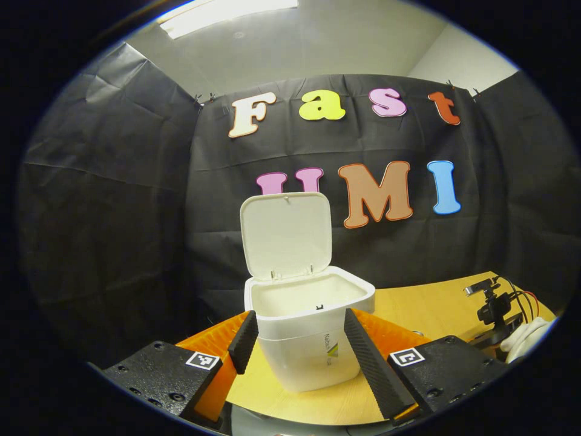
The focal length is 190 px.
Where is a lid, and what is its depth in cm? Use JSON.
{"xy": [285, 218], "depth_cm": 37.2}
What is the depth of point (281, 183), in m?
0.81
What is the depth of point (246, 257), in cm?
35.7
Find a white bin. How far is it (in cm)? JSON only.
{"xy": [301, 291], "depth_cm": 39.2}
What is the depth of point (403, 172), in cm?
72.9
